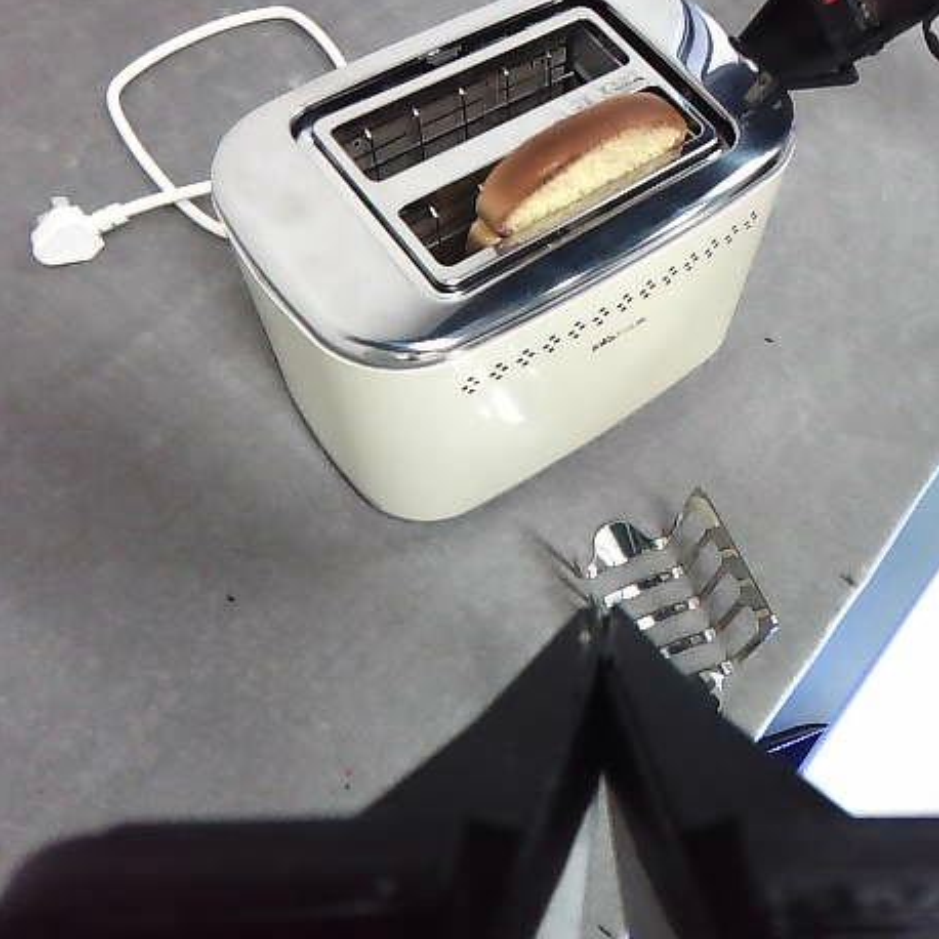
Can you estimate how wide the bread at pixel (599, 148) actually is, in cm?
3.7
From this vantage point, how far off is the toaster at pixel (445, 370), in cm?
36.4
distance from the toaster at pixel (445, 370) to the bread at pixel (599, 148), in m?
0.119
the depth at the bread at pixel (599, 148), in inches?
15.6
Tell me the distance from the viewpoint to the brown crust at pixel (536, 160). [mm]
392
